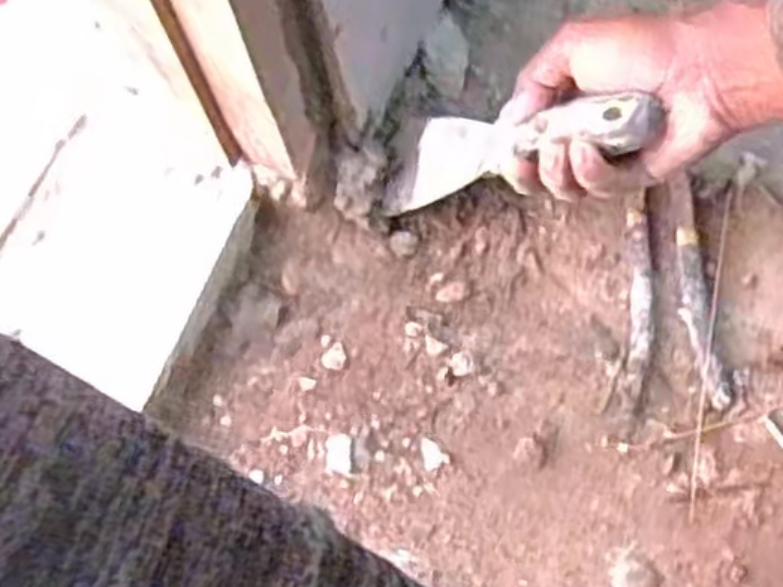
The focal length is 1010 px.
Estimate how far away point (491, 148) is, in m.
0.56
